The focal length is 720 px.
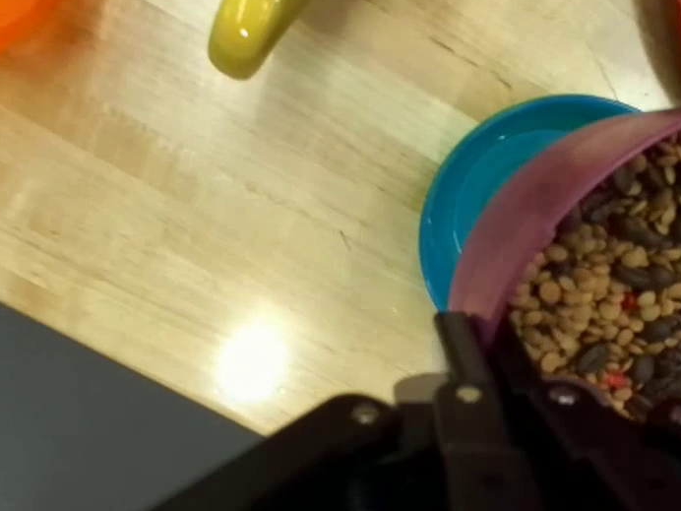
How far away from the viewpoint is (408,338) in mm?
379

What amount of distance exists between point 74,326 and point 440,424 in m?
0.319

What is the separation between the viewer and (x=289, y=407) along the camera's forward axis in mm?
395

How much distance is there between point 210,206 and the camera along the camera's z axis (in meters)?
0.367

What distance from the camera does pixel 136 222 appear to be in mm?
372

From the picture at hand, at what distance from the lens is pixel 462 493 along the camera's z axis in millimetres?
91

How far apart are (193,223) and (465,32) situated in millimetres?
162

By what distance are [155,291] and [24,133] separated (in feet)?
0.333

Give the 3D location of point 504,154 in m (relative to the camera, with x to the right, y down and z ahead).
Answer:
(0.077, -0.048, 0.341)

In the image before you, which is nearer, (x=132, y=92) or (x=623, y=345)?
(x=623, y=345)

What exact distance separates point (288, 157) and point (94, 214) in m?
0.105

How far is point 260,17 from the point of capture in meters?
0.249

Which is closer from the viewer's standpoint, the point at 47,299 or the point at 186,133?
the point at 186,133

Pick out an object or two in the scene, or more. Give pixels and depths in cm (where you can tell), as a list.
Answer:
- table (110,177): 36.7 cm
- blue bowl (477,182)

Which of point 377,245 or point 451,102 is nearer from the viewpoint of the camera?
point 451,102

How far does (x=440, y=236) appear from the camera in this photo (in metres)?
0.335

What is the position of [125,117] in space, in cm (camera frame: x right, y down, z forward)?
(-10.5, -6.7, 35.8)

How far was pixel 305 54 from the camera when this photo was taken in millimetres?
343
